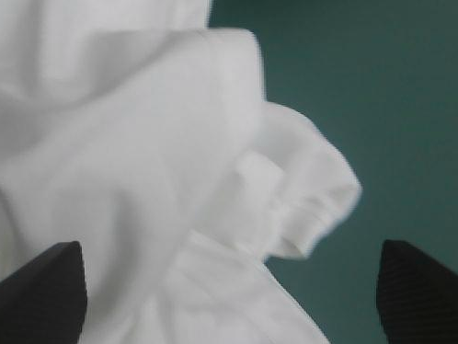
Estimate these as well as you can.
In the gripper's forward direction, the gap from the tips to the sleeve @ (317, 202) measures 113 mm.
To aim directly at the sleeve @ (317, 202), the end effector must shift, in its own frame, down.
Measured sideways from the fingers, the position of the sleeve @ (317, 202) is 48 mm right.
